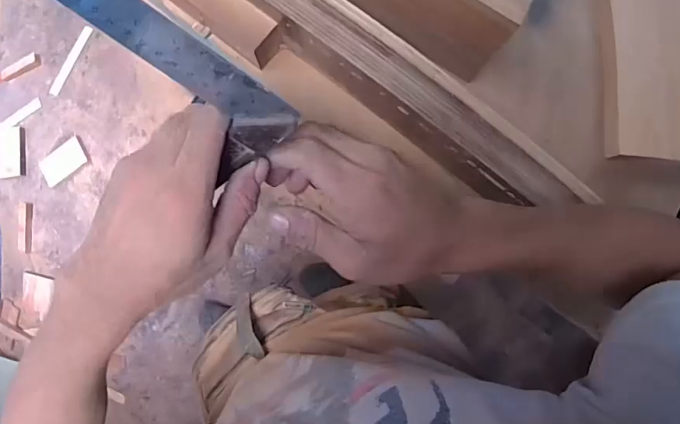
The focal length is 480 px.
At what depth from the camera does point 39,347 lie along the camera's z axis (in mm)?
261

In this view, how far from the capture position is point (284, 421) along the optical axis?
0.328 metres

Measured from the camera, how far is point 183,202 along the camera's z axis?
9.23 inches

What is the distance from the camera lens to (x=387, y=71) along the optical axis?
420 millimetres

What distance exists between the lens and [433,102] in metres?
0.420
